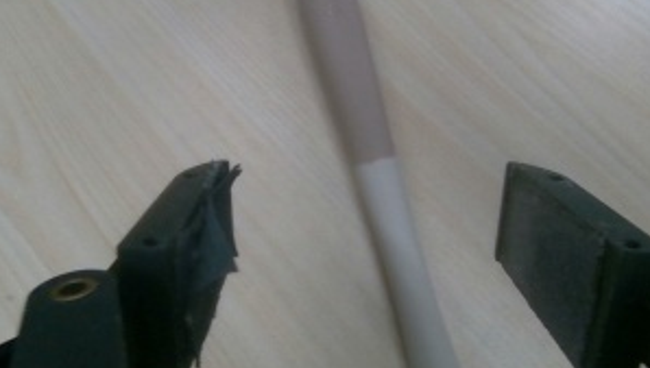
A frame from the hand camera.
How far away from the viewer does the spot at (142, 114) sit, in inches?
7.2 inches
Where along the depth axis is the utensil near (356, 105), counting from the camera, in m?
0.186 meters
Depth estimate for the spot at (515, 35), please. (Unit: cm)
20.4 centimeters
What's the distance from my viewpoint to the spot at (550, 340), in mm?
158 millimeters
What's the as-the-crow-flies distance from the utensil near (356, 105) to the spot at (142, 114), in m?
0.084 meters
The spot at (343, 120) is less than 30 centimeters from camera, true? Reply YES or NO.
YES
